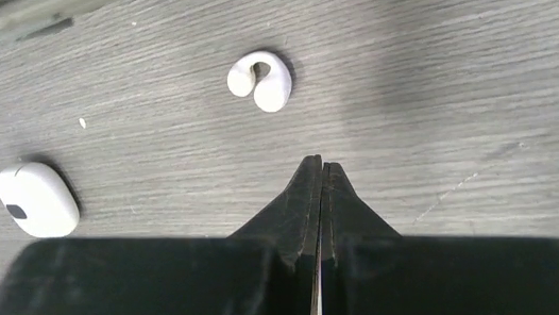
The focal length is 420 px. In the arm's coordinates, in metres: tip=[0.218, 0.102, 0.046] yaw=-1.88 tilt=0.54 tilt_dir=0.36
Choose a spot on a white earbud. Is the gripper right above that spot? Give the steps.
White earbud: at (274, 87)
Going straight down, the gripper lands at: (351, 132)
Error right in the image ≈ -0.030 m
Error up in the image ≈ 0.021 m
Image right, in the arm's axes = (cos(yaw), sin(yaw)) = (cos(-1.88), sin(-1.88)) = (-0.304, -0.953)
Image up, in the arm's axes = (-sin(yaw), cos(yaw)) = (0.953, -0.304)
Move = error right × image right + error up × image up = -0.030 × (-0.304, -0.953) + 0.021 × (0.953, -0.304) = (0.029, 0.022) m
Target = tip + move = (0.218, 0.102) + (0.029, 0.022) = (0.247, 0.124) m
Distance to move = √(0.029² + 0.022²) = 0.036 m
Lined up (within 0.02 m)? 0.036 ≥ 0.02, so no
